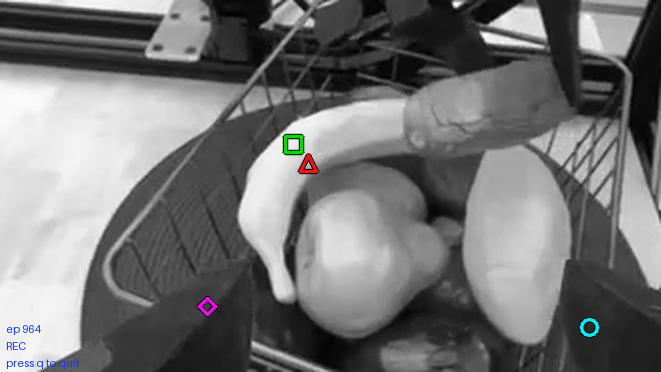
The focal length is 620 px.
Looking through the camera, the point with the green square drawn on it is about 35.2 cm away.
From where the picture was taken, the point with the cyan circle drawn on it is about 9.3 cm away.
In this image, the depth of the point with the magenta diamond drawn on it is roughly 8.5 cm.
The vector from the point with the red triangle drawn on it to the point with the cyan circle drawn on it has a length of 26.5 cm.
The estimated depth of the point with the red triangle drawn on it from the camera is 35.1 cm.
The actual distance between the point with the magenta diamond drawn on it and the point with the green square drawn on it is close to 27.1 cm.
